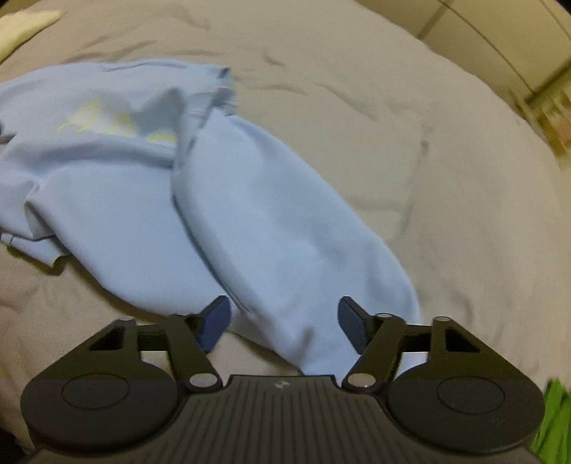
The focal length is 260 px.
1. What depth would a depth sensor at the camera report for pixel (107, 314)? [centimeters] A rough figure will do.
18
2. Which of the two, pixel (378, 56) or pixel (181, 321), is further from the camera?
pixel (378, 56)
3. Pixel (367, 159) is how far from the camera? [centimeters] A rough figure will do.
32
